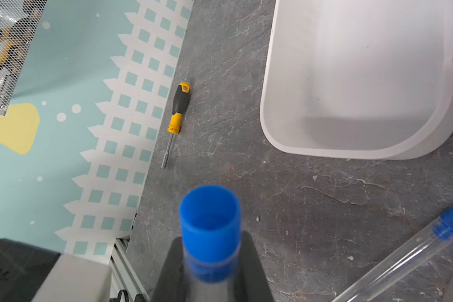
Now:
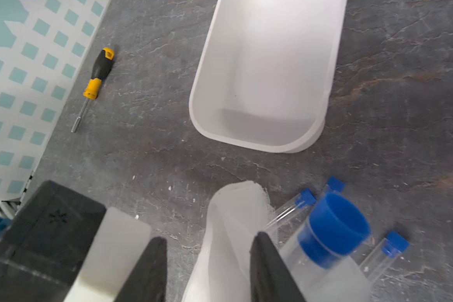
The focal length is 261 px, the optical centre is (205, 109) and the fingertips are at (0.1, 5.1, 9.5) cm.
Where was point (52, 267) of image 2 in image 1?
out of view
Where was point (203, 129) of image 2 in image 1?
[281, 144]
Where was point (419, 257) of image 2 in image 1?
out of view
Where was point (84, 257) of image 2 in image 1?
out of view
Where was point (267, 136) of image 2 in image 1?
[368, 139]
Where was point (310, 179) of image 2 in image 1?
out of view
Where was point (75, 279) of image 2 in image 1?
out of view
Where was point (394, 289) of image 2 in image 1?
out of view
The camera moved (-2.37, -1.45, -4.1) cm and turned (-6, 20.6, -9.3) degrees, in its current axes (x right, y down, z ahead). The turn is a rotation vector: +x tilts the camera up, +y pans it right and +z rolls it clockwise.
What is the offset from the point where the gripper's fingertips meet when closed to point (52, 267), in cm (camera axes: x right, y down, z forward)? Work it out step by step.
Match in image 1: out of view, so can't triangulate
Depth ≈ 7.9 cm
Right of the camera ≈ -4.6 cm
Down from the camera ≈ 4.5 cm
From the fingertips = (right, down, depth) − fingertips = (-4.6, 4.5, 7.9) − (0.1, 5.1, 9.5) = (-4.7, -0.6, -1.6) cm
Is that point where the fingertips would close? maybe
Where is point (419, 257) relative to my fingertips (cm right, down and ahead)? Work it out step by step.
Match in image 1: out of view, so can't triangulate
Depth ≈ 23.1 cm
Right of the camera ≈ 19.0 cm
Down from the camera ≈ 12.3 cm
From the fingertips = (right, down, depth) − fingertips = (19.0, 12.3, 23.1) − (0.1, 5.1, 9.5) = (18.9, 7.2, 13.6) cm
Is that point where the fingertips would close? no
